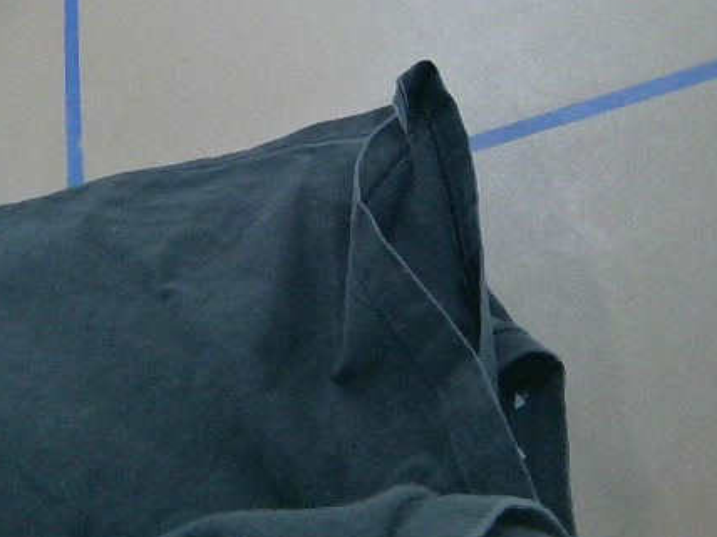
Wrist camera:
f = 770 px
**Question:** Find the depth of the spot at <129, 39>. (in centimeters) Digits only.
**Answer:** 47.8

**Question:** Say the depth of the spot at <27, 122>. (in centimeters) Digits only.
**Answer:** 45.8

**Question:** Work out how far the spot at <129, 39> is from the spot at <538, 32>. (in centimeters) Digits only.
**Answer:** 25.0

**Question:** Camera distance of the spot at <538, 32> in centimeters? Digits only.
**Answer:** 41.4

